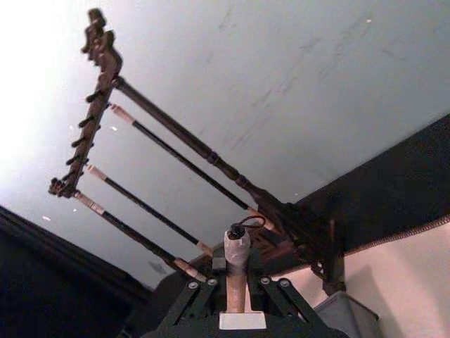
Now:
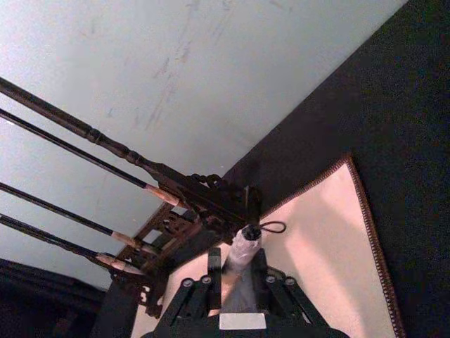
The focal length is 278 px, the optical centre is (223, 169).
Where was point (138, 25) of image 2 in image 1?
[250, 60]
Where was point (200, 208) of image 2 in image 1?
[294, 236]
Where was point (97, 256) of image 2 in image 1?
[175, 261]
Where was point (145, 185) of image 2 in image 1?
[247, 207]
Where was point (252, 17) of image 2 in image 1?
[361, 62]
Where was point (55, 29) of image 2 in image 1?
[176, 57]
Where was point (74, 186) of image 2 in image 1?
[151, 189]
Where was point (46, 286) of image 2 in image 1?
[102, 275]
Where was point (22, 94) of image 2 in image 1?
[165, 116]
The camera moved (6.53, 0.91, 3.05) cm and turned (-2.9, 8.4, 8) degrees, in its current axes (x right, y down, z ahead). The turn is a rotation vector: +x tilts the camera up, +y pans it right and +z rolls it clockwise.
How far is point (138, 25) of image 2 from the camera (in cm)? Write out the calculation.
Match in image 1: (250, 60)
Lens distortion: small
With the camera's turn undone = (250, 60) rotated by (2.9, -8.4, -8) degrees = (193, 43)
Disparity in x = 193 − 138 = 55 px
Pixels from centre = 193 − 223 = -30 px
Depth = (focal length × move right − pixels from centre × move ahead) / disparity = (278 × 6.53 − (-30) × 3.05) / 55 = (1815.34 − (-91.5)) / 55 = 1906.84 / 55 = 34.7 cm
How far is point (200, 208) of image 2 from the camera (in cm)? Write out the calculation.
Match in image 1: (294, 236)
Lens distortion: small
With the camera's turn undone = (294, 236) rotated by (2.9, -8.4, -8) degrees = (259, 212)
Disparity in x = 259 − 200 = 59 px
Pixels from centre = 259 − 223 = 36 px
Depth = (focal length × move right − pixels from centre × move ahead) / disparity = (278 × 6.53 − 36 × 3.05) / 59 = (1815.34 − 109.8) / 59 = 1705.54 / 59 = 28.9 cm
